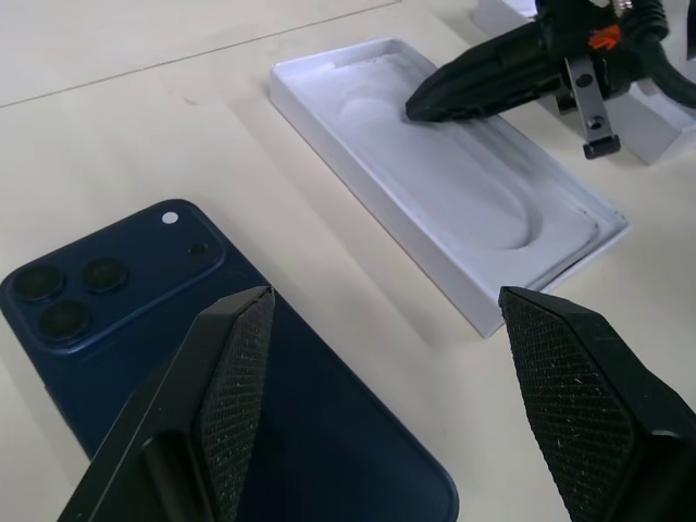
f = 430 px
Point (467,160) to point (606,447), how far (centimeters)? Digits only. 19.8
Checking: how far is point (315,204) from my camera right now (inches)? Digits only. 8.2
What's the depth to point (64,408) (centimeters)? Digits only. 13.1
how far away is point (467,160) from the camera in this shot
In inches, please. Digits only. 9.4
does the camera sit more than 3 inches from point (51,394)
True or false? True.
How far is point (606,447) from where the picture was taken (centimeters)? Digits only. 6.3
